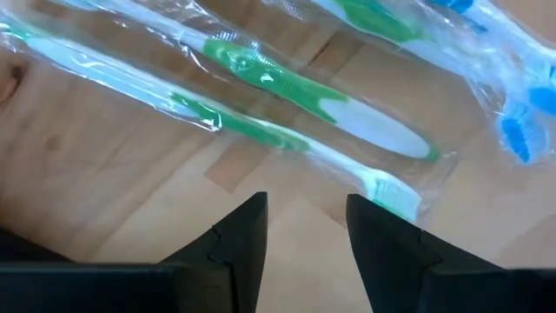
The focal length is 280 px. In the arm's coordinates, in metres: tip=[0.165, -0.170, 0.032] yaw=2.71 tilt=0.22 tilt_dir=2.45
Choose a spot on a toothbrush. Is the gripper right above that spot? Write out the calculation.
Toothbrush: at (361, 121)
Spot straight below the gripper: (286, 172)
Error right in the image ≈ 0.035 m
Error up in the image ≈ 0.025 m
Image right, in the arm's axes = (cos(yaw), sin(yaw)) = (cos(2.71), sin(2.71)) = (-0.908, 0.418)
Image up, in the arm's axes = (-sin(yaw), cos(yaw)) = (-0.418, -0.908)
Move = error right × image right + error up × image up = 0.035 × (-0.908, 0.418) + 0.025 × (-0.418, -0.908) = (-0.042, -0.008) m
Goal = tip + move = (0.165, -0.170) + (-0.042, -0.008) = (0.123, -0.178) m
Distance to move = √((-0.042)² + (-0.008)²) = 0.043 m
Lined up (within 0.02 m)? 0.043 ≥ 0.02, so no
